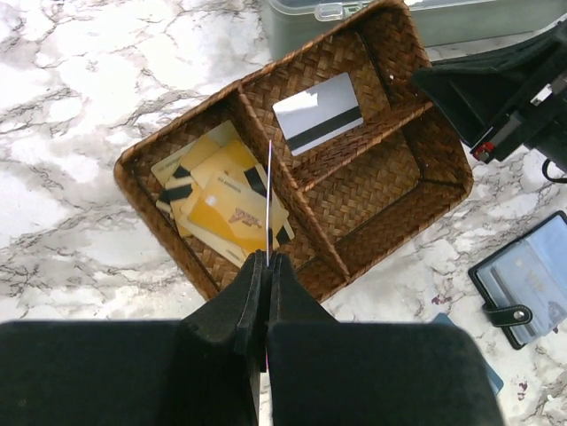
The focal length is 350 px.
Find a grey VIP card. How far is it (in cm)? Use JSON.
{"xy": [314, 115], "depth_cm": 34.9}
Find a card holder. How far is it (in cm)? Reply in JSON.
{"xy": [520, 311], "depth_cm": 36.5}
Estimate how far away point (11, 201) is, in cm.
36.1
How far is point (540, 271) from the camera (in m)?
0.402
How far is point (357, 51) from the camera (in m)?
0.347
